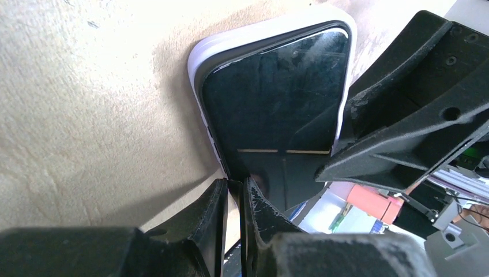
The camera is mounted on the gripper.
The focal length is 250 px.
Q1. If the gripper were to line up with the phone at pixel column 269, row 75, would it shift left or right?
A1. Confirmed: right.

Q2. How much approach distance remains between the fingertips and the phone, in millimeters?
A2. Roughly 16 mm.

